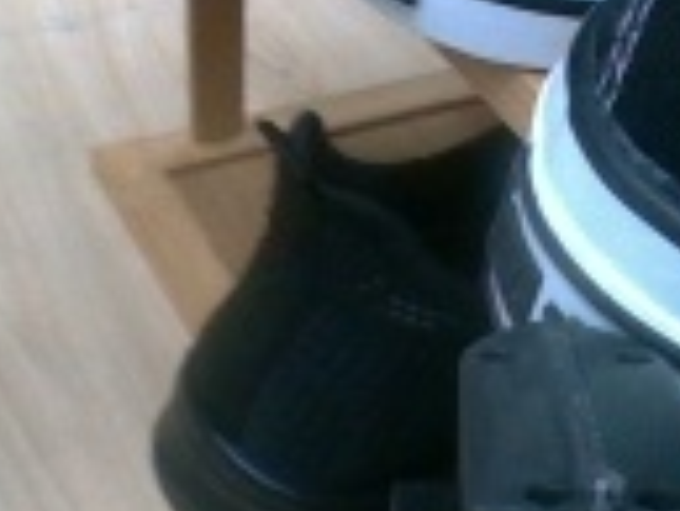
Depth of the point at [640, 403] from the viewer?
9.8cm

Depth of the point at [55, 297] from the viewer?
38.8cm

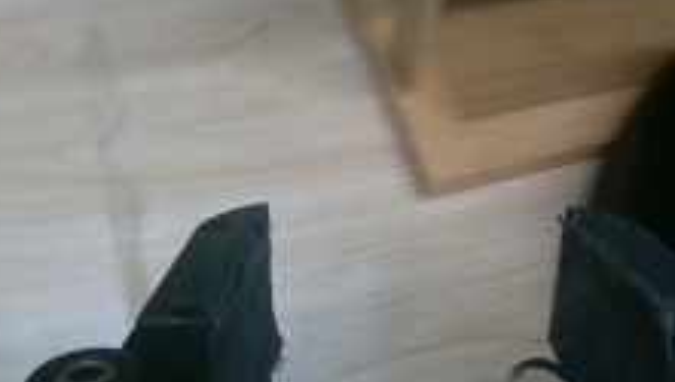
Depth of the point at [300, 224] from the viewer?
21.3cm

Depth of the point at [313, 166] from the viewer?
22.6cm

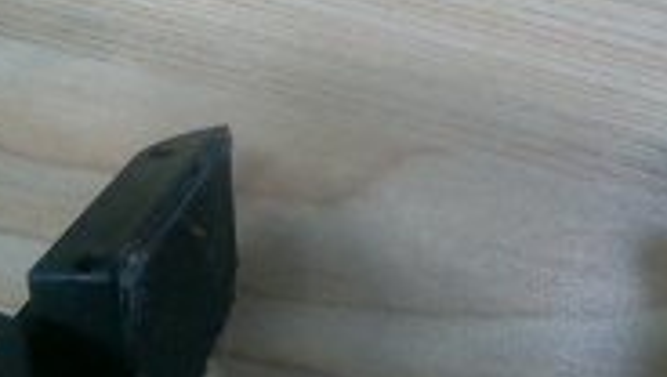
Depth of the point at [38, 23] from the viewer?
13.2cm

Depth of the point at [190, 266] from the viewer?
8.0cm

